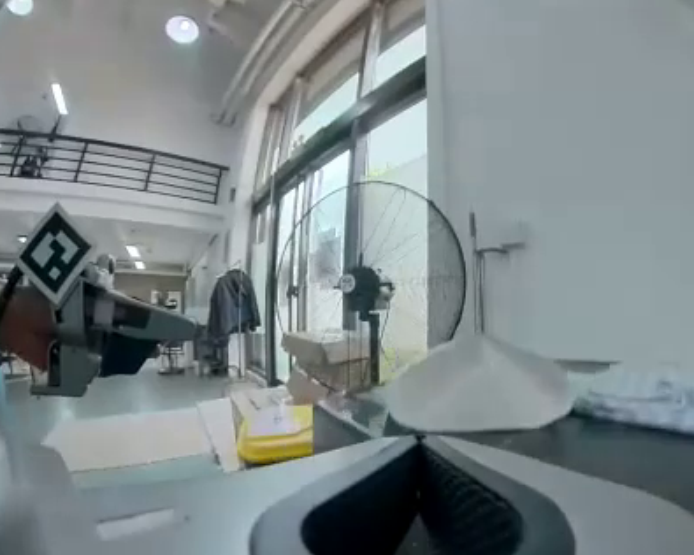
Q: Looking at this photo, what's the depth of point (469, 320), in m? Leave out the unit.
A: 0.89
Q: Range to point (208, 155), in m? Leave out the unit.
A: 4.76
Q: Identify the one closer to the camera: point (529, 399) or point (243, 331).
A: point (529, 399)
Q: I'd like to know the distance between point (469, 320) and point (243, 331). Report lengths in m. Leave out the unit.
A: 3.09
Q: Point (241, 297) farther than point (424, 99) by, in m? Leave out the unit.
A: 1.53
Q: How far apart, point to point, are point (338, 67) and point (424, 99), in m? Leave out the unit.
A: 1.76
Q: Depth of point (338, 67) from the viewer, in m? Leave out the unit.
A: 2.83
